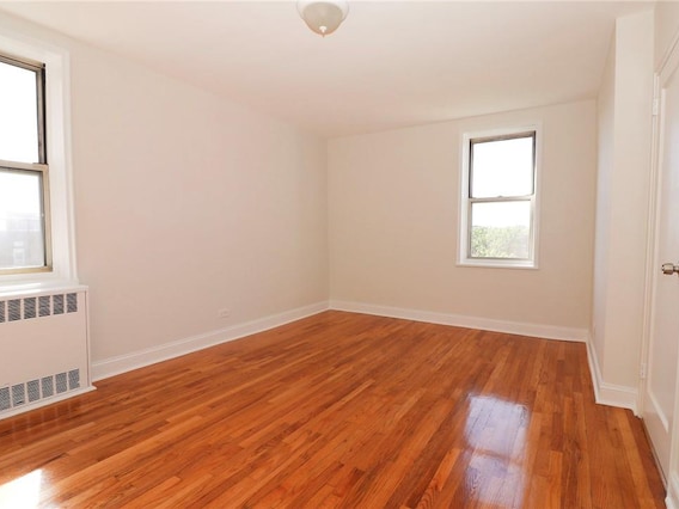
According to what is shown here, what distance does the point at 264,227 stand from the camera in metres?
4.67

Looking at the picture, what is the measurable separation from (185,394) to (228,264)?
1704 mm

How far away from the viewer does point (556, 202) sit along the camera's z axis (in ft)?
14.1

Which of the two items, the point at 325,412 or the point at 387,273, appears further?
the point at 387,273

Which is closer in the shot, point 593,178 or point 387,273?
point 593,178

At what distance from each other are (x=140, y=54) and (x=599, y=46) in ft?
12.0

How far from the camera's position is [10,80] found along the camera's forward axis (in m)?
2.68

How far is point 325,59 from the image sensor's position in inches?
123

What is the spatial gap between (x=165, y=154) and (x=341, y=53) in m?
1.86

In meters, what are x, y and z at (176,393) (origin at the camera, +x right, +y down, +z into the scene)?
(-1.23, 1.05, 2.79)

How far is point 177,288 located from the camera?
3650mm

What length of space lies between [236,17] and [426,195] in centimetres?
328

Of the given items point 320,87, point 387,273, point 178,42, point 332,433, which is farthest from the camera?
point 387,273

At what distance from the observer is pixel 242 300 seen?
437cm

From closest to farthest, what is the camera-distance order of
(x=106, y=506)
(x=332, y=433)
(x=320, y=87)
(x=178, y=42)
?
1. (x=106, y=506)
2. (x=332, y=433)
3. (x=178, y=42)
4. (x=320, y=87)

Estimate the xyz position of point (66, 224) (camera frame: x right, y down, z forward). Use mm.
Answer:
(-2095, -233, 2838)

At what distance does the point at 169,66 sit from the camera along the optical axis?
3280mm

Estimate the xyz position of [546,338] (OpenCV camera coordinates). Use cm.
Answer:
(239, 97, 431)

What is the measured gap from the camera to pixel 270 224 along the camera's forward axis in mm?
4764

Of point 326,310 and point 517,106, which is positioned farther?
point 326,310

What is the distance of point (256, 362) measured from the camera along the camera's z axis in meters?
3.48

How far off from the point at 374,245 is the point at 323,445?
369cm

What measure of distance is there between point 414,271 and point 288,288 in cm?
177
